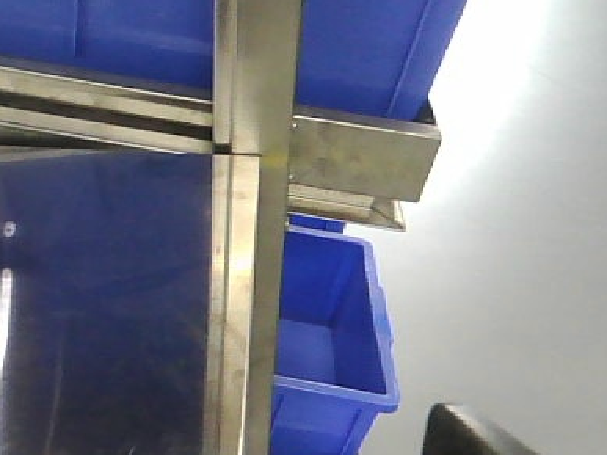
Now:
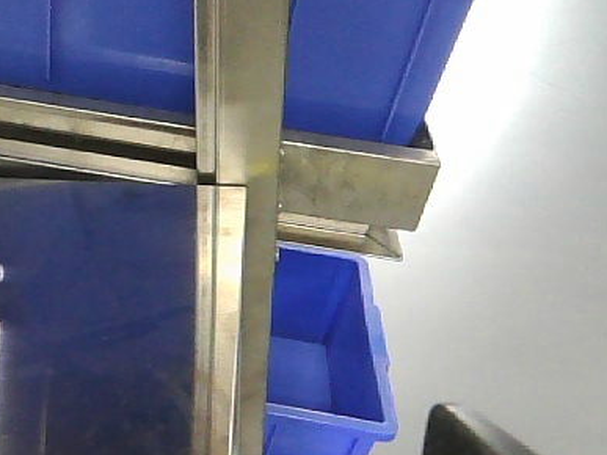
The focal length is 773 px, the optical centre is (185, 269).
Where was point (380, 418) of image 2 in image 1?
[383, 390]
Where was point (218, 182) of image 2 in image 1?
[234, 152]
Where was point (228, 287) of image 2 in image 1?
[241, 244]
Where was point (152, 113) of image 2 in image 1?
[173, 88]
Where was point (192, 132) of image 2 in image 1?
[209, 106]
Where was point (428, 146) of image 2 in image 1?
[431, 122]
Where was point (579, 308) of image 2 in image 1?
[579, 297]
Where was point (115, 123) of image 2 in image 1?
[137, 98]
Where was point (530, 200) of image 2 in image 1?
[533, 193]
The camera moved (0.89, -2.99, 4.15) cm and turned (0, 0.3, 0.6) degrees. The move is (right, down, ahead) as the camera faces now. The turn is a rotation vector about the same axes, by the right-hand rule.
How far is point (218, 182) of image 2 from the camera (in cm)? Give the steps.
Same point in image 1: (234, 152)
Lens distortion: small
Corrected for the turn = (234, 152) rotated by (0, -0.3, -0.6) degrees = (229, 152)
Disparity in y = 152 - 182 = -30 px
Pixels from centre = 152 - 269 = -117 px
Depth = (focal length * move down - pixels from centre * move ahead) / disparity = (773 * (-2.99) - (-117) * 4.15) / (-30) = (-2311.27 - (-485.55)) / (-30) = -1825.72 / (-30) = 60.9 cm
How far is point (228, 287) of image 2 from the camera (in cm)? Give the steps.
Same point in image 1: (241, 244)
Lens distortion: small
Corrected for the turn = (241, 244) rotated by (0, -0.3, -0.6) degrees = (237, 243)
Disparity in y = 243 - 287 = -44 px
Pixels from centre = 243 - 269 = -26 px
Depth = (focal length * move down - pixels from centre * move ahead) / disparity = (773 * (-2.99) - (-26) * 4.15) / (-44) = (-2311.27 - (-107.9)) / (-44) = -2203.37 / (-44) = 50.1 cm
